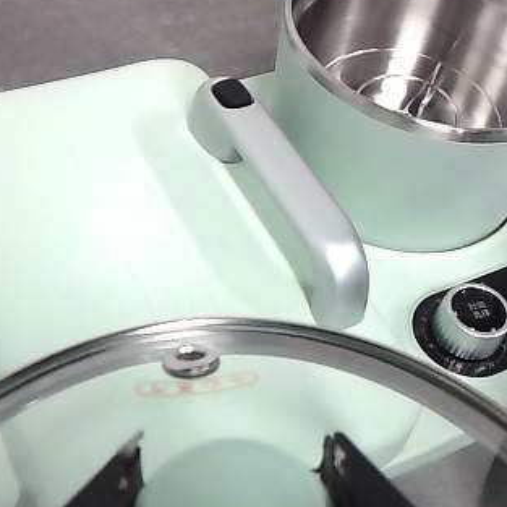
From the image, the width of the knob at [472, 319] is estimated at 3.3 centimeters.
